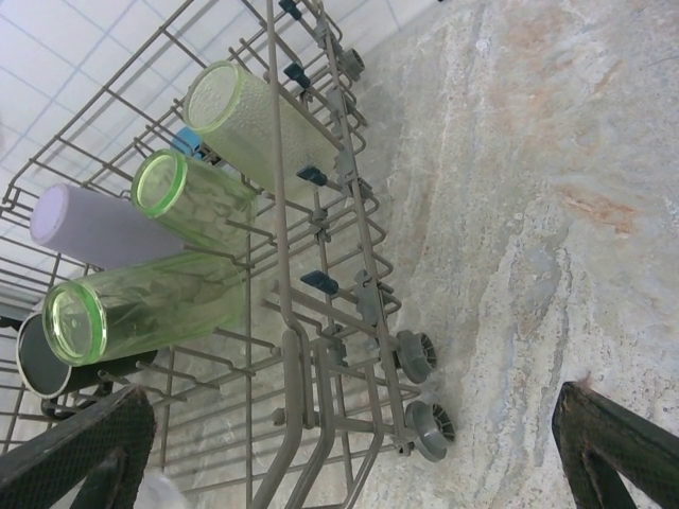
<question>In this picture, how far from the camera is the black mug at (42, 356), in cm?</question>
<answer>36.9cm</answer>
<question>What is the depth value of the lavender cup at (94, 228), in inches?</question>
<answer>14.8in</answer>
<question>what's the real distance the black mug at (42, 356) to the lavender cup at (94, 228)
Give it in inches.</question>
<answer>4.9in</answer>
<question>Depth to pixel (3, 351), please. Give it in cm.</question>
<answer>80.4cm</answer>
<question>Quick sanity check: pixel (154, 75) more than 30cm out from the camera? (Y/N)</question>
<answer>Y</answer>
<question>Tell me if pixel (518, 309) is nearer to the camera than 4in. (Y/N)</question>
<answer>N</answer>
